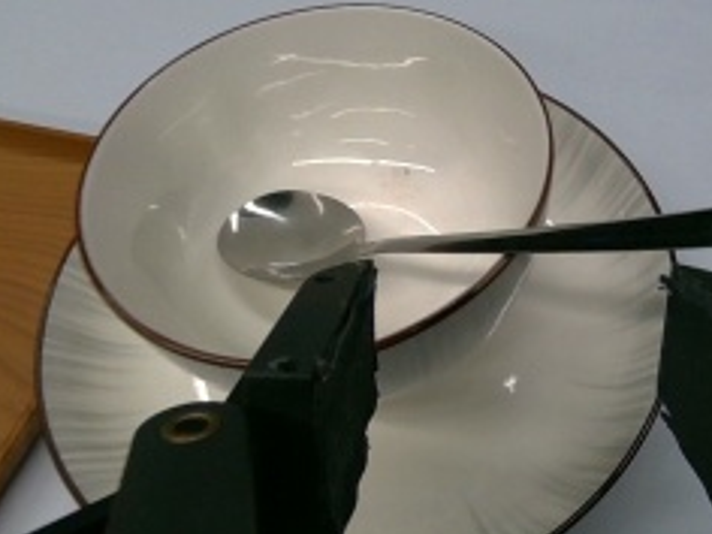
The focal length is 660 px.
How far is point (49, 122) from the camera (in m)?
0.28
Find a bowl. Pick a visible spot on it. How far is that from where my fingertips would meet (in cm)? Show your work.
Where the fingertips would meet: at (506, 300), depth ~ 11.2 cm
Bowl: at (354, 104), depth ~ 20.1 cm
Forward = object depth - fingertip depth = 20.1 - 11.2 = 8.9 cm
Right of the fingertips ~ -3.9 cm
Down from the fingertips ~ -5.5 cm
Distance = sqrt(forward**2 + right**2 + down**2) = sqrt(8.9**2 + (-3.9)**2 + (-5.5)**2) = 11.2 cm
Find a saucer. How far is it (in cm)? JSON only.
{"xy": [514, 414], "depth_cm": 18.7}
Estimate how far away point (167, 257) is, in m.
0.17
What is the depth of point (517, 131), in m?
0.17
